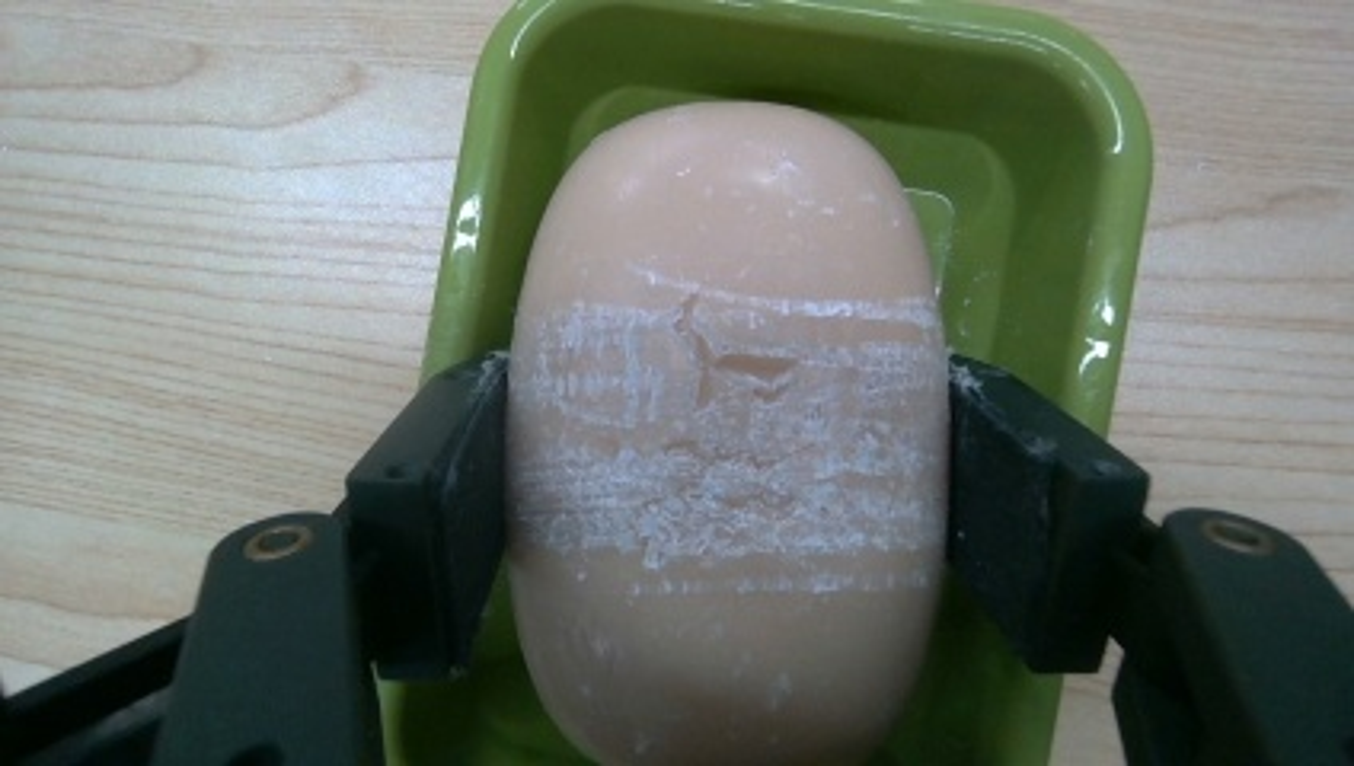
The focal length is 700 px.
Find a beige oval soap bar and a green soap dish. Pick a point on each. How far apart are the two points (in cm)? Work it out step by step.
Beige oval soap bar: at (729, 416), depth ≈ 7.3 cm
Green soap dish: at (978, 90), depth ≈ 9.5 cm
Difference across the image ≈ 5.7 cm
Depth difference = 9.5 − 7.3 = 2.2 cm
Straight-line distance = √(difference across the image² + depth difference²) = √(5.7² + 2.2²) = 6.1 cm
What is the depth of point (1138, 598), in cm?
6.6
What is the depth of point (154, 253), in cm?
13.8
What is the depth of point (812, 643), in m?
0.071
